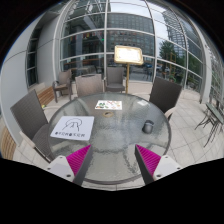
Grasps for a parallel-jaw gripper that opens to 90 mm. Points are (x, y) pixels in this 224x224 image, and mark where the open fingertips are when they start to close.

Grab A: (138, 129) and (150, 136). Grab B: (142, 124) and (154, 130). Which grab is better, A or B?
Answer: B

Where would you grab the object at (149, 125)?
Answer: [[142, 125], [153, 129]]

